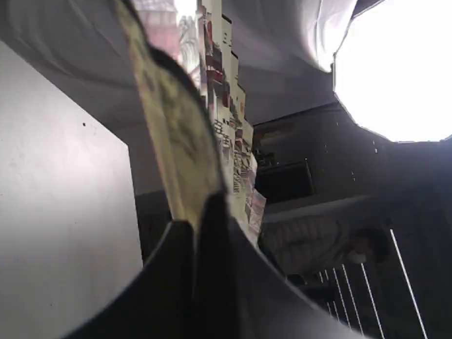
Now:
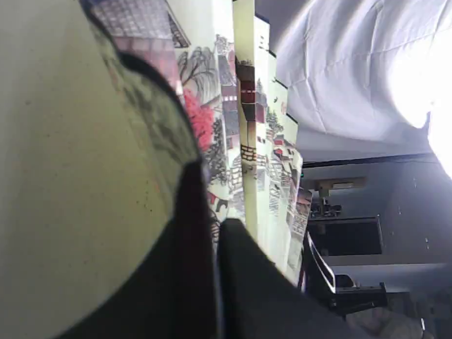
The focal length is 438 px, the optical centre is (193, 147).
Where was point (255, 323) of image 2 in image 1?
on the gripper
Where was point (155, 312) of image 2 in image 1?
on the gripper
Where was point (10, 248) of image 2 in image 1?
out of view
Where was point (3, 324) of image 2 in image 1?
out of view
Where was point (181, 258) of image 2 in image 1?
on the gripper
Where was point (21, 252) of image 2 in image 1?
out of view
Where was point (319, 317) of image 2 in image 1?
on the gripper
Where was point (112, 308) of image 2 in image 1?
on the gripper
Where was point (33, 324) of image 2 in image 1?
out of view
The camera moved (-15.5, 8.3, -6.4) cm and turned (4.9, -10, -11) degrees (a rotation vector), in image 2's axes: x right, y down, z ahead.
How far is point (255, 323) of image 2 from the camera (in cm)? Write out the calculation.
In image 1: it moves with the camera, so can't triangulate
Depth ≈ 6.8 cm
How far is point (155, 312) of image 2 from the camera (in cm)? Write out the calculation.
In image 1: it moves with the camera, so can't triangulate
Depth ≈ 7.2 cm
